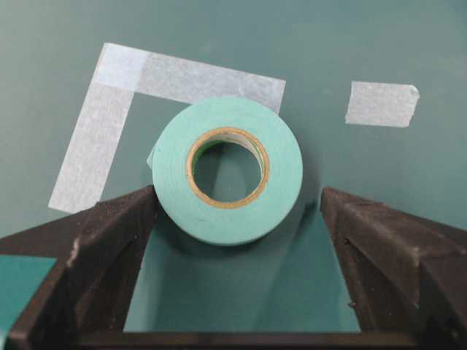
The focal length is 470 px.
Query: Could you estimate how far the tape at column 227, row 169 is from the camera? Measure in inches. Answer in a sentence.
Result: Measured from the camera, the tape at column 227, row 169 is 7.1 in away.
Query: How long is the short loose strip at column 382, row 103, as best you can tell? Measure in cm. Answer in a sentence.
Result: Lengthwise, the short loose strip at column 382, row 103 comes in at around 2.6 cm.
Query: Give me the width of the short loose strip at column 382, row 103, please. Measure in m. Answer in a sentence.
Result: The real-world width of the short loose strip at column 382, row 103 is close to 0.018 m.
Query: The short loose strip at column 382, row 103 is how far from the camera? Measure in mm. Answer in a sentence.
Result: From the lens, the short loose strip at column 382, row 103 is about 186 mm away.
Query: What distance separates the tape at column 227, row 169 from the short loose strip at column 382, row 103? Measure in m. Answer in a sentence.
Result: As the crow flies, the tape at column 227, row 169 to the short loose strip at column 382, row 103 is 0.067 m.
